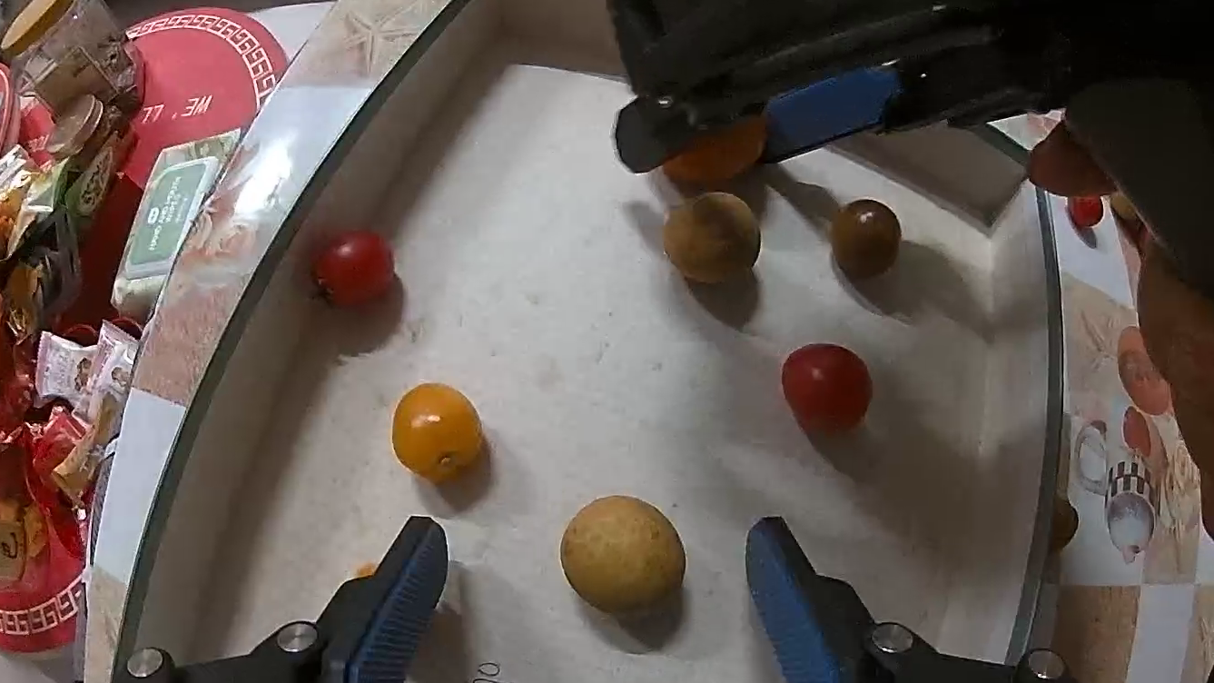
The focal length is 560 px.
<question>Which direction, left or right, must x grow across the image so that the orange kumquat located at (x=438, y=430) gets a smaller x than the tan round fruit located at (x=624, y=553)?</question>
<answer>right</answer>
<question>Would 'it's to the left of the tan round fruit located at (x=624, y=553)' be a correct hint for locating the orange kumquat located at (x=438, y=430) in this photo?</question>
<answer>yes</answer>
